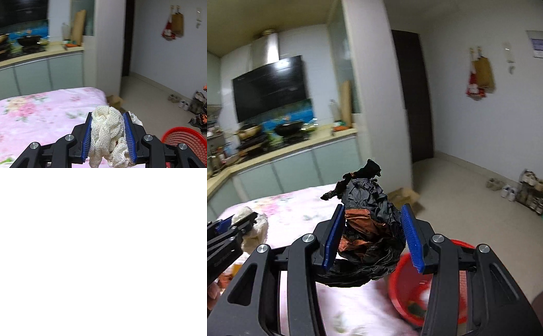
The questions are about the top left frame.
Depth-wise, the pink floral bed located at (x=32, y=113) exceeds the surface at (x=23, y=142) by 117 mm.
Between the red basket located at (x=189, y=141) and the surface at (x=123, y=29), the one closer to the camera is the red basket located at (x=189, y=141).
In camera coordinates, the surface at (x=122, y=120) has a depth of 105 mm.
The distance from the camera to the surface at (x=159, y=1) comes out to 1545 mm.
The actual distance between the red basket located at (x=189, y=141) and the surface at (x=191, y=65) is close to 1625 mm.
